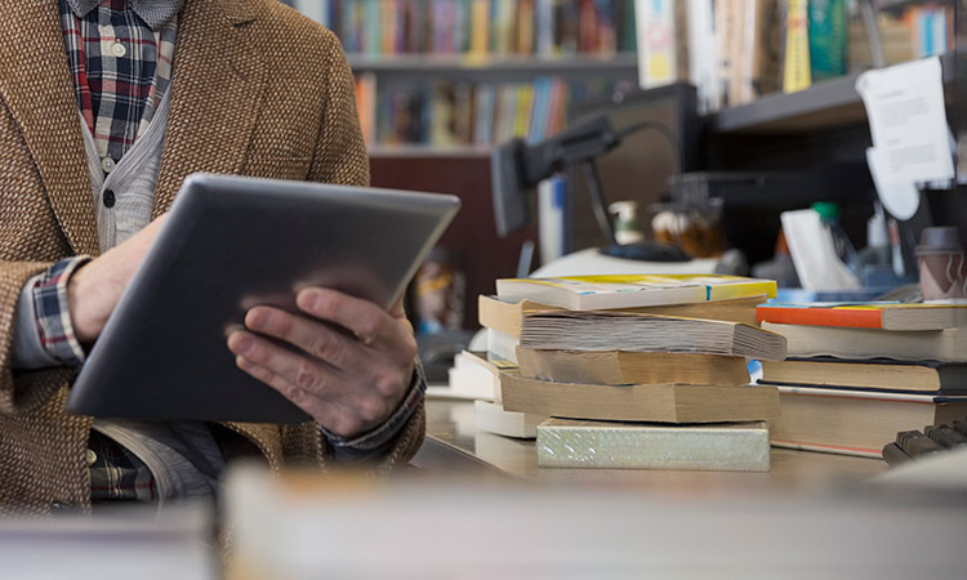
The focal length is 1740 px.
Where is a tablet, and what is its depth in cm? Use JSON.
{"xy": [236, 279], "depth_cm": 108.1}
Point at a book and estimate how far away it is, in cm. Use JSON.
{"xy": [631, 290], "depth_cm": 128.1}
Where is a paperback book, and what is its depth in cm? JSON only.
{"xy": [646, 334], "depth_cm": 127.1}
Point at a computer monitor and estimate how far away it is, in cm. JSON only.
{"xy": [636, 154], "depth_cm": 280.0}
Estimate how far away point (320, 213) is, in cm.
103.8
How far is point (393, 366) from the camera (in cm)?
125.0
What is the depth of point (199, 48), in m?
1.424
